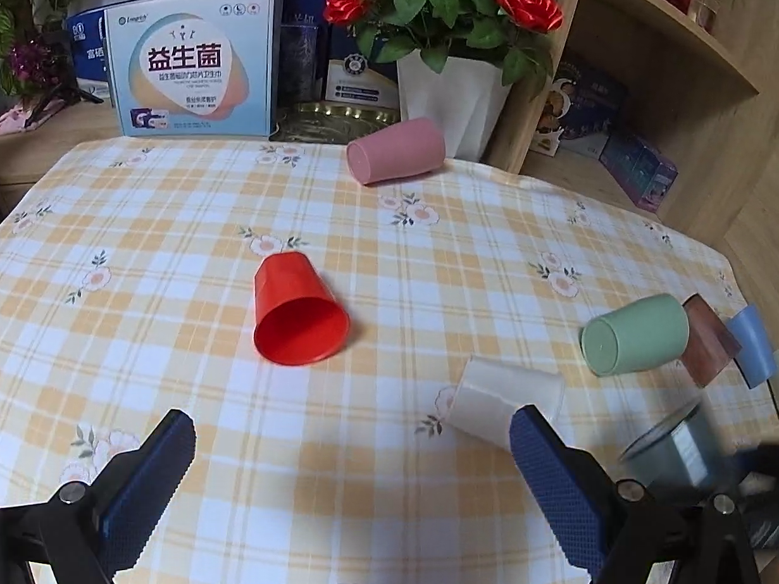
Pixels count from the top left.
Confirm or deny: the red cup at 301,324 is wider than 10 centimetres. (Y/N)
N
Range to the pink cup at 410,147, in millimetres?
425 millimetres
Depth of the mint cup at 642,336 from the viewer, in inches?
10.6 inches
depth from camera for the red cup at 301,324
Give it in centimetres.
29.4 centimetres
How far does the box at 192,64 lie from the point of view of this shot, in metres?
0.468 metres
